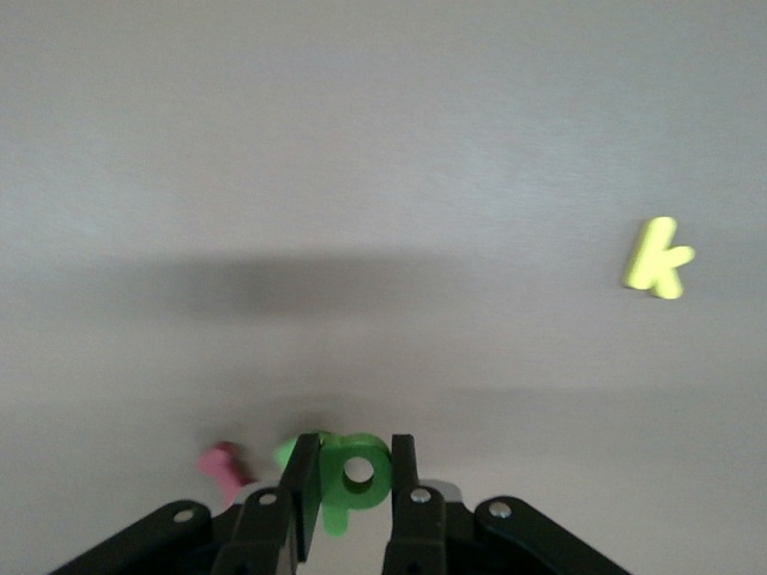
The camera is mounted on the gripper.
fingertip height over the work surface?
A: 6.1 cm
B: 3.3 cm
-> A: 6.1 cm
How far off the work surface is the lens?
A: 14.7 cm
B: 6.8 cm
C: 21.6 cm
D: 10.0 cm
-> C: 21.6 cm
